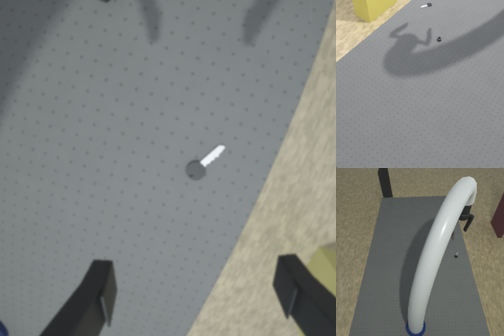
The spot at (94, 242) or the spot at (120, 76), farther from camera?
the spot at (94, 242)
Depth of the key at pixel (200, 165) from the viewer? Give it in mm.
313 mm
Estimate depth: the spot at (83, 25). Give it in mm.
269 mm
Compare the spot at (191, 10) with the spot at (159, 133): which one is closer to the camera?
the spot at (191, 10)
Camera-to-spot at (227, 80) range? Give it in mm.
285 mm
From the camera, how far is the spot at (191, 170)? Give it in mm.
315 mm
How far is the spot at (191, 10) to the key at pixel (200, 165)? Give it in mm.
158 mm
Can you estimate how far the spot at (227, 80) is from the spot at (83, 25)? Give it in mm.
156 mm
